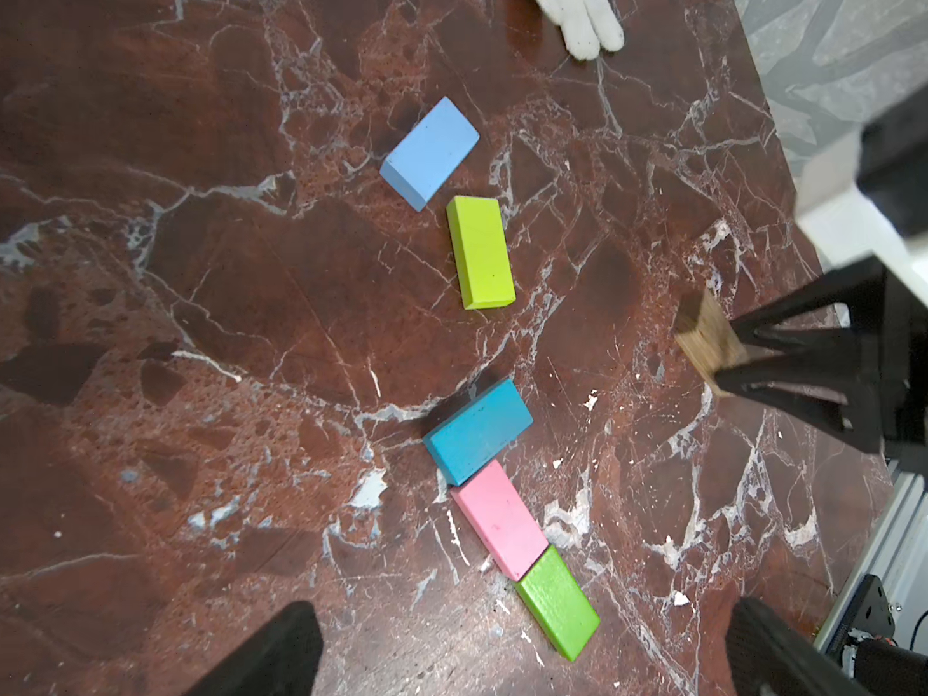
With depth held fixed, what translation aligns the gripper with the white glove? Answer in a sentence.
The sideways and vertical offset from the gripper's axis to the white glove is 6.3 cm right and 16.5 cm up.

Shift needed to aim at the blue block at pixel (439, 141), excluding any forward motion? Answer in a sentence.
Aligning the claw with the blue block at pixel (439, 141) in the gripper's frame takes 4.9 cm left and 9.1 cm up.

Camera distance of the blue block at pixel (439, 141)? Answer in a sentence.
From the viewpoint of this photo, the blue block at pixel (439, 141) is 25.0 cm away.

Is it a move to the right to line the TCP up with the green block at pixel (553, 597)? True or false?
True.

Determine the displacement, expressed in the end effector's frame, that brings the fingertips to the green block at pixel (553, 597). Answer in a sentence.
In the end effector's own frame, reaching the green block at pixel (553, 597) takes a move of 1.8 cm right, 13.3 cm down and 10.9 cm forward.

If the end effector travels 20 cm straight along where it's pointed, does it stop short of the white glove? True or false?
True.

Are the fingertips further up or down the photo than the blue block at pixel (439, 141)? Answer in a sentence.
In the photo, the fingertips appear further down.

